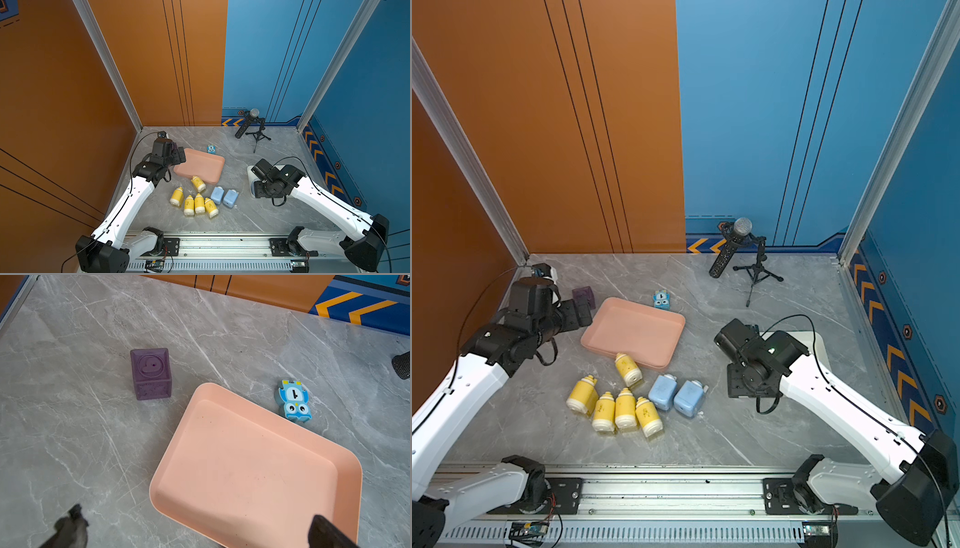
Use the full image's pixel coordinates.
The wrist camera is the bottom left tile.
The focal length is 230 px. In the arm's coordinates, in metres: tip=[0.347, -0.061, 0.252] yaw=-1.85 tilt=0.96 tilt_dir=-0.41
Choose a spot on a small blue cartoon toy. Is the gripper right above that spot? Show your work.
Small blue cartoon toy: pixel (293, 399)
Going straight down, the gripper lands at: (169, 526)
Offset right in the image ≈ 0.198 m
Offset up in the image ≈ 0.178 m
Image right, in the arm's axes = (cos(yaw), sin(yaw)) = (cos(-1.85), sin(-1.85)) = (-0.276, -0.961)
Image up, in the arm's axes = (-sin(yaw), cos(yaw)) = (0.961, -0.276)
Move = offset right * image right + offset up * image up = 0.198 * (-0.276, -0.961) + 0.178 * (0.961, -0.276) = (0.116, -0.239) m
New position = tip + move = (0.347, -0.061) + (0.116, -0.239) = (0.463, -0.300) m
Distance to move = sqrt(0.116^2 + (-0.239)^2) = 0.266 m
Lined up (within 0.02 m)? 0.266 >= 0.02, so no
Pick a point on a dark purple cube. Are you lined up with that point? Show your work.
Dark purple cube: pixel (151, 372)
Going straight down, the gripper lands at: (169, 526)
Offset right in the image ≈ -0.040 m
Offset up in the image ≈ 0.185 m
Image right, in the arm's axes = (cos(yaw), sin(yaw)) = (cos(-1.85), sin(-1.85)) = (-0.276, -0.961)
Image up, in the arm's axes = (-sin(yaw), cos(yaw)) = (0.961, -0.276)
Move = offset right * image right + offset up * image up = -0.040 * (-0.276, -0.961) + 0.185 * (0.961, -0.276) = (0.189, -0.013) m
New position = tip + move = (0.347, -0.061) + (0.189, -0.013) = (0.536, -0.074) m
Distance to move = sqrt(0.189^2 + (-0.013)^2) = 0.189 m
Lined up (within 0.02 m)? 0.189 >= 0.02, so no
